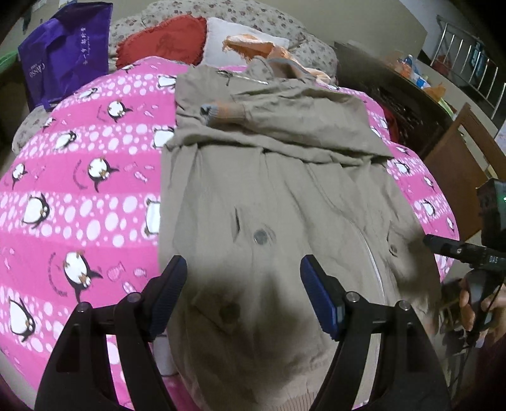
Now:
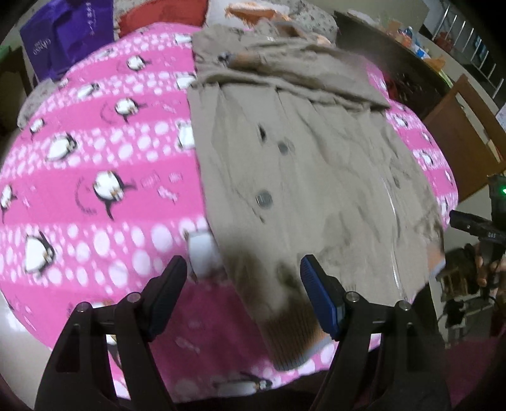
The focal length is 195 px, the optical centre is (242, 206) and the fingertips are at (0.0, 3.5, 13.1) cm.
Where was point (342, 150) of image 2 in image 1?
[334, 233]
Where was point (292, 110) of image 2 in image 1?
[279, 181]
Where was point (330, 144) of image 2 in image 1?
[320, 226]
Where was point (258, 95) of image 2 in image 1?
[240, 161]
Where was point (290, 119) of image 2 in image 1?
[275, 194]
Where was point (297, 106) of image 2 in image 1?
[285, 174]
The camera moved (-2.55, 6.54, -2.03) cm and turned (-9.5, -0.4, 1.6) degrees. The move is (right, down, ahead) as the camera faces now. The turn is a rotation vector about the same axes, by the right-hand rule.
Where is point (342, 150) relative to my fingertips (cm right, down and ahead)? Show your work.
In image 1: (334, 233)
Lens distortion: too large to triangulate
Depth by eye ≈ 22.0 cm
Right of the camera ≈ 12.9 cm
Down from the camera ≈ -7.3 cm
From the fingertips = (right, down, depth) - fingertips = (12.9, -7.3, 22.0) - (0.0, 3.5, 13.1) = (12.9, -10.8, 8.9) cm
Between the fingers? no
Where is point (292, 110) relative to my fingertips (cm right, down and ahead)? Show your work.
In image 1: (279, 181)
Lens distortion: too large to triangulate
Depth by eye ≈ 25.0 cm
Right of the camera ≈ 7.1 cm
Down from the camera ≈ -13.8 cm
From the fingertips = (right, down, depth) - fingertips = (7.1, -13.8, 25.0) - (0.0, 3.5, 13.1) = (7.1, -17.3, 11.9) cm
Between the fingers? no
